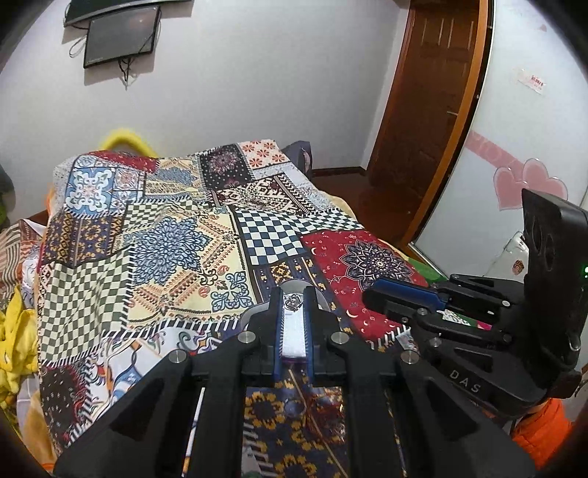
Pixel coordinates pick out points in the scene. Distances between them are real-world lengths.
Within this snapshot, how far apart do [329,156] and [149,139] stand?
4.689 ft

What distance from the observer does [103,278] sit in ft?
0.765

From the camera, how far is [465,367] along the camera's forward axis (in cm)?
6.8

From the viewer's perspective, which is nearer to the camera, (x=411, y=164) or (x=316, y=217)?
(x=316, y=217)

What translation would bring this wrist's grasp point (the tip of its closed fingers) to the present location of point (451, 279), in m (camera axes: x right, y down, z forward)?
(0.125, 0.000, 0.017)

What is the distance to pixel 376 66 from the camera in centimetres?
142.6

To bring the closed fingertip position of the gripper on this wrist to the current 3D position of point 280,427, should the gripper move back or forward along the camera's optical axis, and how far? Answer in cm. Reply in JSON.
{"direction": "forward", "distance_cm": 1.9}

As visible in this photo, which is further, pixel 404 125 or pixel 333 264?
pixel 404 125

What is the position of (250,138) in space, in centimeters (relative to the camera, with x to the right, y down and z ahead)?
(-29.3, -65.5, 138.5)

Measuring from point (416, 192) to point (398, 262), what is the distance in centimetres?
153.8

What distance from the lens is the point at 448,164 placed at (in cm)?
89.1

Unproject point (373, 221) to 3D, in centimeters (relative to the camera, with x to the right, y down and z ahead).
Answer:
(59.1, -12.0, 163.6)

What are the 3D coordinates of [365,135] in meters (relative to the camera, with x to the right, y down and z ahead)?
(0.676, -0.968, 1.929)

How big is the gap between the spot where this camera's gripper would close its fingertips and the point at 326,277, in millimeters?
177

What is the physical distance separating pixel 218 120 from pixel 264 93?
1.116 ft

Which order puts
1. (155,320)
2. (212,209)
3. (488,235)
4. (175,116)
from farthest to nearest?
(175,116) > (488,235) > (212,209) > (155,320)

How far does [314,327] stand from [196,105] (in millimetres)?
1363

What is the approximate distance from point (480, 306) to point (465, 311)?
0.014 meters

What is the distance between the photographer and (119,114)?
31.55 inches

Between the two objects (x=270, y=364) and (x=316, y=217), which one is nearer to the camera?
(x=270, y=364)

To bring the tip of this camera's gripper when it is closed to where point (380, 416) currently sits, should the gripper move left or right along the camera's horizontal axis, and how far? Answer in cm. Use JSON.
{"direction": "right", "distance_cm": 2.2}

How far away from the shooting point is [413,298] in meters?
0.133

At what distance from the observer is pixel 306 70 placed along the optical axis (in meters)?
1.223

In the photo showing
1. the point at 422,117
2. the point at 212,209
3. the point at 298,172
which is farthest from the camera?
the point at 422,117

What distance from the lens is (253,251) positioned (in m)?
0.318

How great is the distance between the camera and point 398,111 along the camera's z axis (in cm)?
156.3

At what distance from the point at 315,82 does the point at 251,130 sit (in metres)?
0.584
